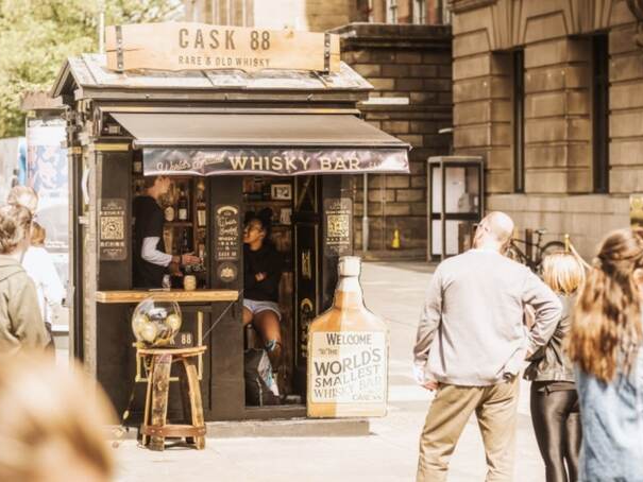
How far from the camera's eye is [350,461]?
10.4 meters

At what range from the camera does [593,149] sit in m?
31.0

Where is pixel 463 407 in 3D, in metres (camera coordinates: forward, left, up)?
(7.88, -0.73, -0.85)

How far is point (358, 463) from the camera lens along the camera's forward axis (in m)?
10.3

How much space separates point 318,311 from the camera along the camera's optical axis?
11.9 m

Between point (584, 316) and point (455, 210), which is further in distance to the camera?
point (455, 210)

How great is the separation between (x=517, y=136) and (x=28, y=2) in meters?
23.9

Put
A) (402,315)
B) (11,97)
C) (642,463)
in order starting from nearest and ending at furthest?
(642,463) < (402,315) < (11,97)

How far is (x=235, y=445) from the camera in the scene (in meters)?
11.0

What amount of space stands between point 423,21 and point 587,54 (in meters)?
13.0

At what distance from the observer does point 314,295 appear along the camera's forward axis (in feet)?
39.8

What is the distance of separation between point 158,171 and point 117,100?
1.02m

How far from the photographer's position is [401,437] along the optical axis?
453 inches

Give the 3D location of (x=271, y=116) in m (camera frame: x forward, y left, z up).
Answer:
(11.79, 0.38, 0.96)

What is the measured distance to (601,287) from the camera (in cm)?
511

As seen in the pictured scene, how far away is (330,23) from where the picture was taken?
50.9 m

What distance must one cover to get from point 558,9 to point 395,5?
14326mm

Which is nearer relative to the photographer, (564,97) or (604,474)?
(604,474)

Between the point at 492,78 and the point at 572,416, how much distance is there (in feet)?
88.6

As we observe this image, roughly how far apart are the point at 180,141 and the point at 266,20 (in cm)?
4414

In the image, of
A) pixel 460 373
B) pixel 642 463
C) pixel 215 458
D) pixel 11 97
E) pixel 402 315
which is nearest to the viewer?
pixel 642 463

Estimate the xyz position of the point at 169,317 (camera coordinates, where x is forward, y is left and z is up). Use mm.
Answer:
(10700, 1057, -536)

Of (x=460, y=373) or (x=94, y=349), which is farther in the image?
(x=94, y=349)
